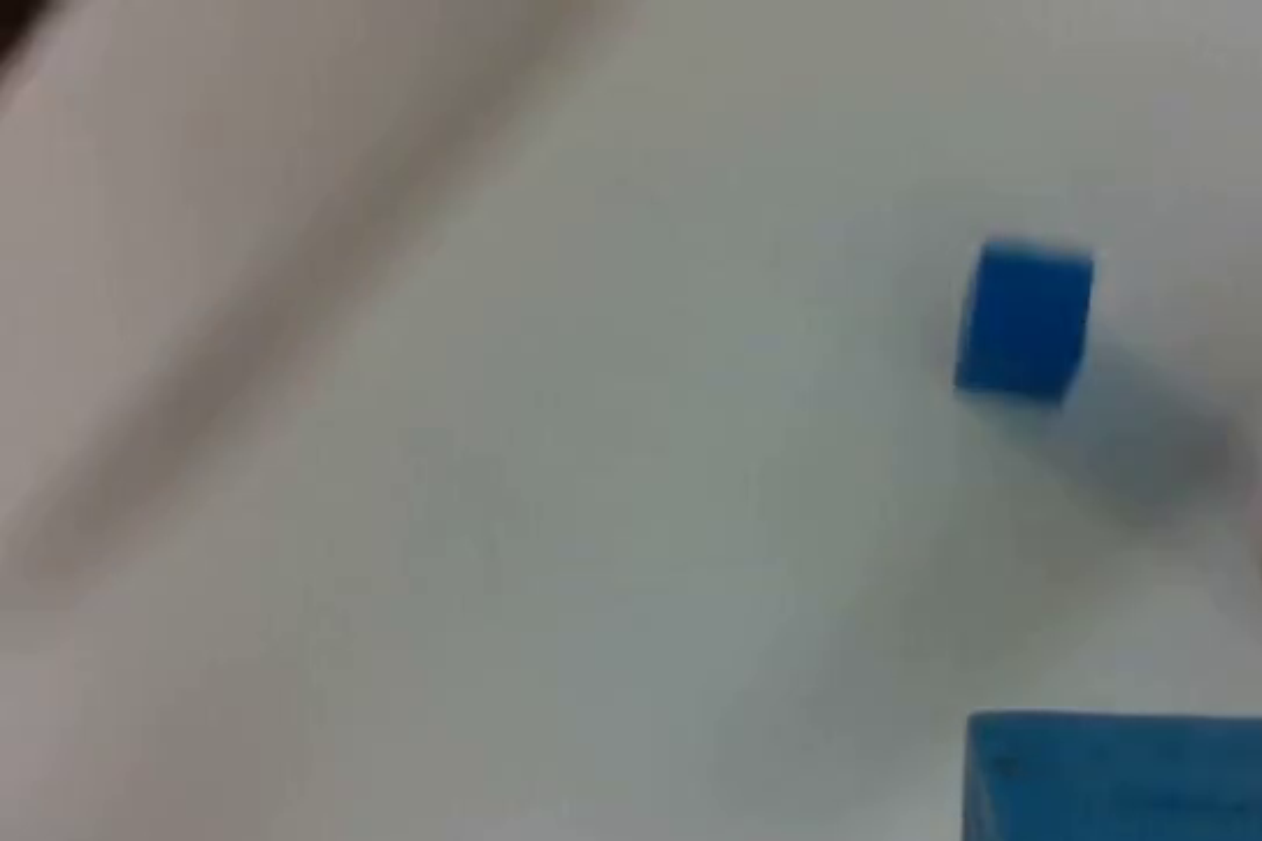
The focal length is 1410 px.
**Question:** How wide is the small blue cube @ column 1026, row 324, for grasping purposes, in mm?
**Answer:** 31 millimeters

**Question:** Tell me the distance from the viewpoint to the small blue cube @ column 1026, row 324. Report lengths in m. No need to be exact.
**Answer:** 0.36 meters

